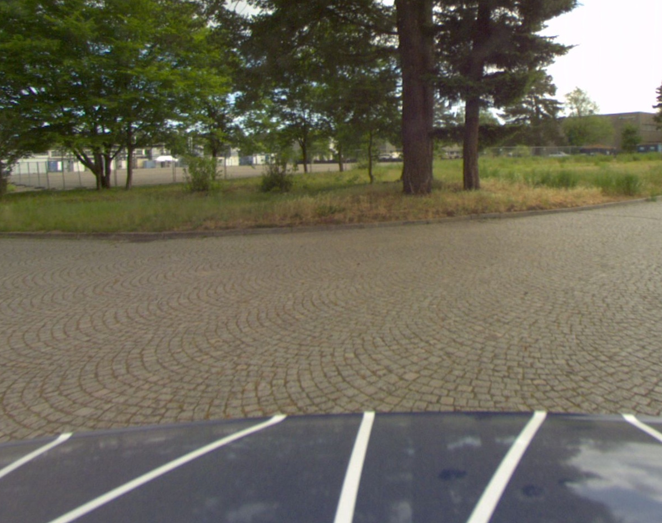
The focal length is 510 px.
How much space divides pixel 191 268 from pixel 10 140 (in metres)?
18.8

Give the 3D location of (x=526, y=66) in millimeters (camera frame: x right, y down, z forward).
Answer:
(5327, -5182, 12562)

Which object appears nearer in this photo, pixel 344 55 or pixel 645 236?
pixel 645 236

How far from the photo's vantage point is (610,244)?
8883mm

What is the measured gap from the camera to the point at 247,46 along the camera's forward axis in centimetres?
1280

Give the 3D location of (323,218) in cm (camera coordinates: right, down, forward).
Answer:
(-14, -107, 1233)

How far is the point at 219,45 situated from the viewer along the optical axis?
534 inches

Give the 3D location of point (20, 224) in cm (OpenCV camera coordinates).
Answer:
(-789, -104, 1376)

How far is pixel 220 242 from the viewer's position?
38.4 feet

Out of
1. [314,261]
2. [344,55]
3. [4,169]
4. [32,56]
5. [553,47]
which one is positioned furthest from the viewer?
[4,169]

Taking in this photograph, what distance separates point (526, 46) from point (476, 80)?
1.65 m

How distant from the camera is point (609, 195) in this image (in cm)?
1531

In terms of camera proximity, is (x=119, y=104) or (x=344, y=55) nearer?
(x=344, y=55)

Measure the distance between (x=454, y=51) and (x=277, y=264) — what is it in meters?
10.4

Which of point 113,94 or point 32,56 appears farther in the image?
point 113,94

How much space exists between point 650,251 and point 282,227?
758 cm

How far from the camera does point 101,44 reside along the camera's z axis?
81.2 ft

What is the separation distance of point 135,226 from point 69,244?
142 centimetres

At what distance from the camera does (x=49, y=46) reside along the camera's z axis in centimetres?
1959

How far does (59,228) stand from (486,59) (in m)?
12.1

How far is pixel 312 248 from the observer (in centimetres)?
996

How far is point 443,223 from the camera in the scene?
12378mm

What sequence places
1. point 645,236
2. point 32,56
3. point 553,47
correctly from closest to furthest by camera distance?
point 645,236, point 553,47, point 32,56
